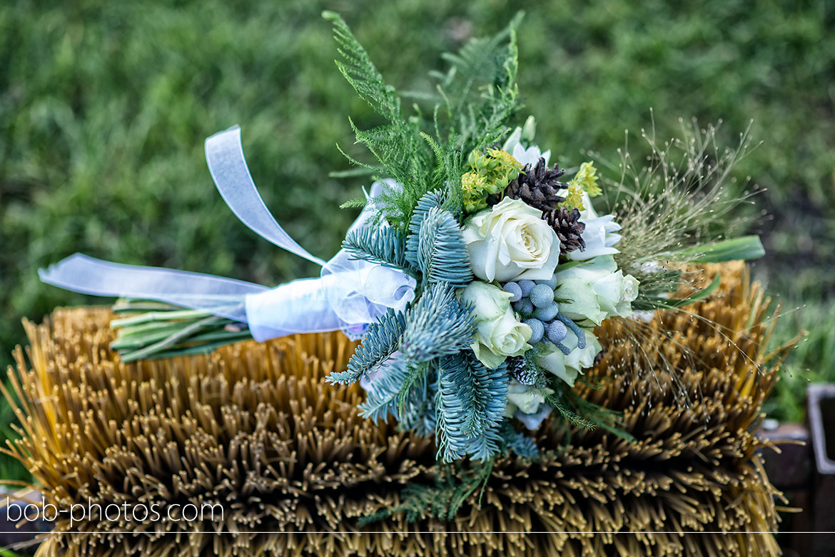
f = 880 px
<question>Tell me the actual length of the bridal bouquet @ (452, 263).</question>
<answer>41.6 centimeters</answer>
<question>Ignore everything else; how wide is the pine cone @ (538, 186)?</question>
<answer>3.0 centimeters</answer>
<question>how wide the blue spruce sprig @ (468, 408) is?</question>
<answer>3.8 centimeters</answer>
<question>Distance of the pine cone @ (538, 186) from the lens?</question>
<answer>50.4 centimeters</answer>
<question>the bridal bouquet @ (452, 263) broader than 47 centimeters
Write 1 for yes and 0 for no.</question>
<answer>0</answer>
